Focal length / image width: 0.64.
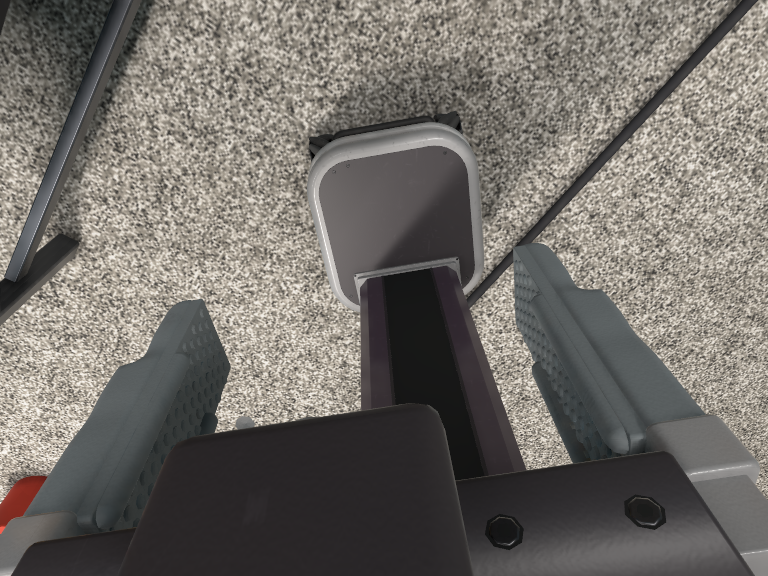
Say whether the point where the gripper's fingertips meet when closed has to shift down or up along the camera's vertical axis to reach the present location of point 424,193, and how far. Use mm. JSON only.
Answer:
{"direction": "up", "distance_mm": 226}

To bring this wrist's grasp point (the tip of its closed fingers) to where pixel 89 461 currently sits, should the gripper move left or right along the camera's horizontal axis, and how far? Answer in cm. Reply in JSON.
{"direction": "left", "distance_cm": 5.2}

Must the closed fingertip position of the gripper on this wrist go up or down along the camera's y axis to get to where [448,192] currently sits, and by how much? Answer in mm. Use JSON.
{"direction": "up", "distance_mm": 229}

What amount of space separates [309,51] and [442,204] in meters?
0.499

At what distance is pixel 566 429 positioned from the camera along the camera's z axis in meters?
0.116

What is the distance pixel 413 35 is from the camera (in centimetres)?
120.7

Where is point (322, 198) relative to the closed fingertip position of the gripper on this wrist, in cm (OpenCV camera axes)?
(-13.6, -21.4, 99.2)

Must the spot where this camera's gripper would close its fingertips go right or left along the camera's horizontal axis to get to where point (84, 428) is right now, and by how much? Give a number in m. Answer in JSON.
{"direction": "left", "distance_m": 0.059}

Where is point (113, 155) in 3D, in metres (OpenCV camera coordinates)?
(-0.717, -0.351, 1.319)

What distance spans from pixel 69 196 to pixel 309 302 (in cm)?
72.7

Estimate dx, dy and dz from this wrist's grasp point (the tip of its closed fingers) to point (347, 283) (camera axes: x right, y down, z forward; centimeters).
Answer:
(-8.7, -1.8, 111.1)

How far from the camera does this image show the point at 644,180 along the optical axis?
4.678ft

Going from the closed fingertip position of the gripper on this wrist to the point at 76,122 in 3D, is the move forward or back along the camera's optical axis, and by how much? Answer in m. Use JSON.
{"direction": "forward", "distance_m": 0.859}

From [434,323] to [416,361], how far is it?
122 mm

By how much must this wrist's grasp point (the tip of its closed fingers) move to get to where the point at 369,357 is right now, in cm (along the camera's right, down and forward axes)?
(-2.2, 12.9, 81.7)

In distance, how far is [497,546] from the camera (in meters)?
0.062

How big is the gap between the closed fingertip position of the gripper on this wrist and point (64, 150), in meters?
1.146

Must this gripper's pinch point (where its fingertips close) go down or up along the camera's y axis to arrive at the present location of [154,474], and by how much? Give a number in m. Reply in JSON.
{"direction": "down", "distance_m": 0.034}

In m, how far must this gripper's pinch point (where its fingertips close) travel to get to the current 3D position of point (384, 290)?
1.019

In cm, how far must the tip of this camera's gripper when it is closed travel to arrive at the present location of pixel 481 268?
114.2
